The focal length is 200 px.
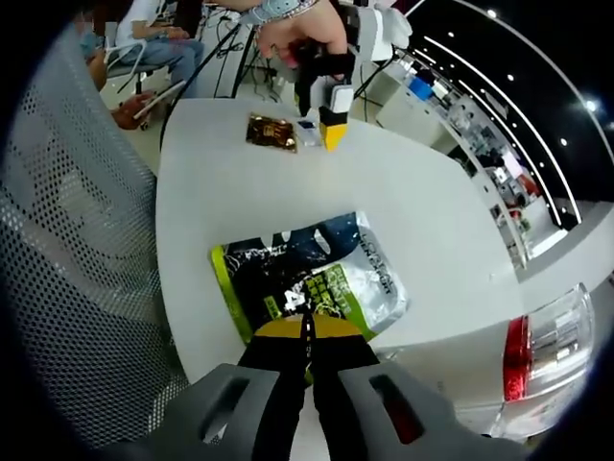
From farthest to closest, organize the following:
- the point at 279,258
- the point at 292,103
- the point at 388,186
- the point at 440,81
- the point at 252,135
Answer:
the point at 440,81 > the point at 292,103 > the point at 388,186 > the point at 252,135 > the point at 279,258

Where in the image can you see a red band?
(523,360)

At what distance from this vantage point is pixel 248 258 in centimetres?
14.2

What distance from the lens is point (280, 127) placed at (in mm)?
242

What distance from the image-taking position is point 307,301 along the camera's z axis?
144 mm

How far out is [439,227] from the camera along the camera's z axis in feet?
1.000

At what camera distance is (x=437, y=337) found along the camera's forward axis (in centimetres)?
18.2

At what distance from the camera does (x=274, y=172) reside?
20.0 centimetres

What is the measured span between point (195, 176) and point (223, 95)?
1.534 m

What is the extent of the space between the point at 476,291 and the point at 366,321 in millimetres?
304

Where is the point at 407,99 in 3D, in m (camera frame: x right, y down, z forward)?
(1.307, -1.688, 2.083)

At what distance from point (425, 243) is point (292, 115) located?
0.273 meters

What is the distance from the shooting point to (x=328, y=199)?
0.697ft

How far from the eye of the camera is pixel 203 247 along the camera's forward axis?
13.5 cm

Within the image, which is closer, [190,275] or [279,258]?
[190,275]

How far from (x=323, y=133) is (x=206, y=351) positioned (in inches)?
9.33

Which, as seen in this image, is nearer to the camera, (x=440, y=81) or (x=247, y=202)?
(x=247, y=202)

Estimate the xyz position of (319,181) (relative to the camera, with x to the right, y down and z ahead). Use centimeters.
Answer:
(1.2, -5.0, 22.2)
